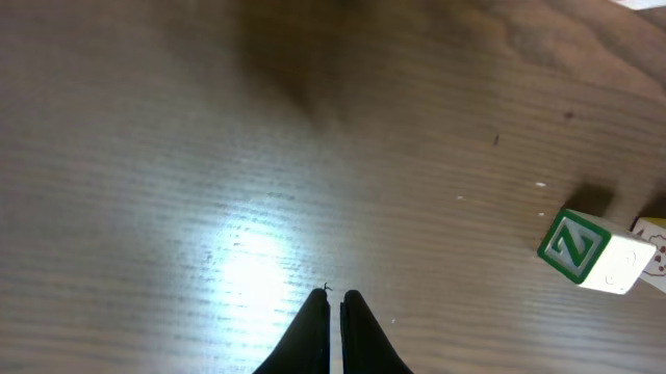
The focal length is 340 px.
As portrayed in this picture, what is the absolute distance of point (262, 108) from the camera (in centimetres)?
13.4

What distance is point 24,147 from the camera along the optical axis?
0.12 metres

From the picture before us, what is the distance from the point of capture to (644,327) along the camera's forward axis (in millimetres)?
228

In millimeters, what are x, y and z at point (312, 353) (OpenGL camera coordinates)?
(-4, -30, -61)

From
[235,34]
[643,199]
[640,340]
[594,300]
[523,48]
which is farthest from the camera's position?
[640,340]

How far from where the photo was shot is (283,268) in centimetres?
16.1

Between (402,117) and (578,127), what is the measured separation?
91 millimetres

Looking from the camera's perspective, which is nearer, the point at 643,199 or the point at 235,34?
the point at 235,34

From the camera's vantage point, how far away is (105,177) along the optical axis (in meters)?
0.13

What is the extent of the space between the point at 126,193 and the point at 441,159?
5.37 inches

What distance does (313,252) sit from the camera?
0.529 ft

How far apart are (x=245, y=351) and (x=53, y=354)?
87mm

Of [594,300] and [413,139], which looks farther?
[594,300]

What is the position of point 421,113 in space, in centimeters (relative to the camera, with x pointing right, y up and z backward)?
(3.7, 3.2, -14.7)

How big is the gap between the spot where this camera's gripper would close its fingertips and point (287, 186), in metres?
0.07

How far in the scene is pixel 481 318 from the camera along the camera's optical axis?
0.648 ft

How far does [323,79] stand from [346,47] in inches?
0.60

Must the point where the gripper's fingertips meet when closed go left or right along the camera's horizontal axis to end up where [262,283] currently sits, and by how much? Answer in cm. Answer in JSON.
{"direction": "left", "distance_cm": 3.4}

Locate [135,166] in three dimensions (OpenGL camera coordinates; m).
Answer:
(-0.079, 0.008, -0.133)

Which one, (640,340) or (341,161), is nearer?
(341,161)

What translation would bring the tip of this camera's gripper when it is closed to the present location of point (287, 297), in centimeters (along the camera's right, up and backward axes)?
(-2.3, -2.1, -7.3)

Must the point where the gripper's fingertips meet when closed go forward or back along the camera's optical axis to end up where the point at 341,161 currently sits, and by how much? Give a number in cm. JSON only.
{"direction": "forward", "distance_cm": 5.3}

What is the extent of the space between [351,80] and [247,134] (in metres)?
0.05

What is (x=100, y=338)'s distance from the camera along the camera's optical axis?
157mm

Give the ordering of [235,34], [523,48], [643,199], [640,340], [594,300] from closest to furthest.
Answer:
1. [235,34]
2. [523,48]
3. [643,199]
4. [594,300]
5. [640,340]

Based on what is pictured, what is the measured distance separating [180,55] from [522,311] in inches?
8.79

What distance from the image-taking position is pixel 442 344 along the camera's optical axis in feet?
0.65
